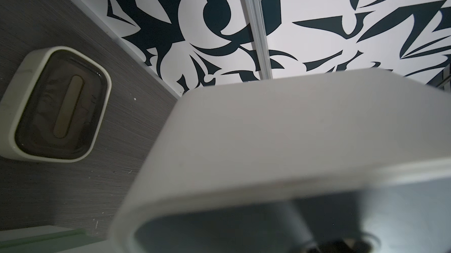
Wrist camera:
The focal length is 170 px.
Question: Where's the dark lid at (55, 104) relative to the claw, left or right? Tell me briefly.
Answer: Looks like left.

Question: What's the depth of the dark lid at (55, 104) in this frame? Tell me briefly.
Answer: 301 millimeters or so.

